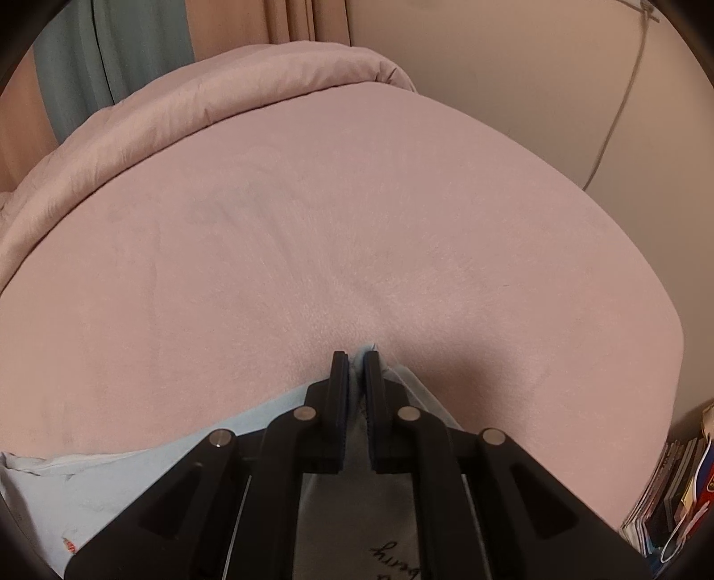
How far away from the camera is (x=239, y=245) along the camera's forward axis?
17.0 cm

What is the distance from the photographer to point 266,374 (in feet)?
0.404

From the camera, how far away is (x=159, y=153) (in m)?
0.300

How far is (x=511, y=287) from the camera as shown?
0.146 m

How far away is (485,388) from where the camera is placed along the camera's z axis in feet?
0.379

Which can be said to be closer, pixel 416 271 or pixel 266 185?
pixel 416 271

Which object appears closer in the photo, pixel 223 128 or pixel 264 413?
pixel 264 413

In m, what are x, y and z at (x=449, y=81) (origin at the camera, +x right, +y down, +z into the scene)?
(0.222, -0.515, 0.497)

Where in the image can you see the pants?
[134, 473]

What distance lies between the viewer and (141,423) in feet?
0.342

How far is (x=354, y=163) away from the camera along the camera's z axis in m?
0.216

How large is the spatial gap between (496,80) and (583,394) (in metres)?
0.610

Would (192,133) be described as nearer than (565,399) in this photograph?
No

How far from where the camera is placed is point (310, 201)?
18.9cm

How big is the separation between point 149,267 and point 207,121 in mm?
304

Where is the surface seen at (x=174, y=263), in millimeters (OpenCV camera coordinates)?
(-134, -20, 166)

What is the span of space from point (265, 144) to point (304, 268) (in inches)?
7.24

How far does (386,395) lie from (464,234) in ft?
0.403
